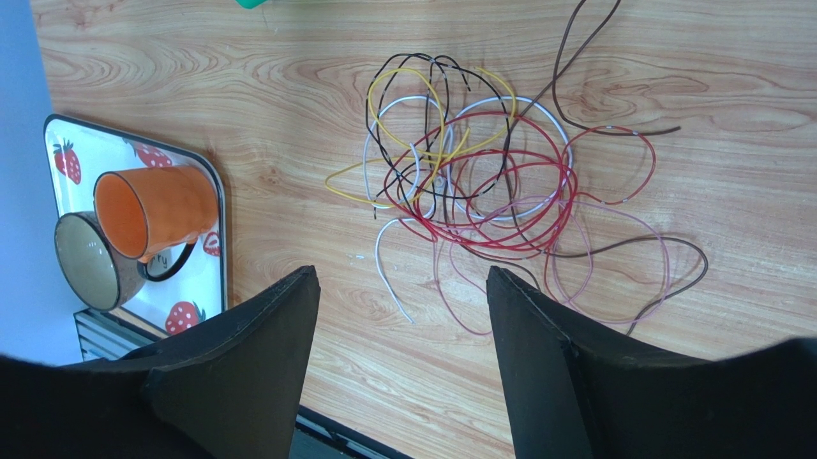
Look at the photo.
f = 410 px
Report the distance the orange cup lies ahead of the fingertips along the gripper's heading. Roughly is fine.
19 cm
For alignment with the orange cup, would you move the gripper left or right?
Left
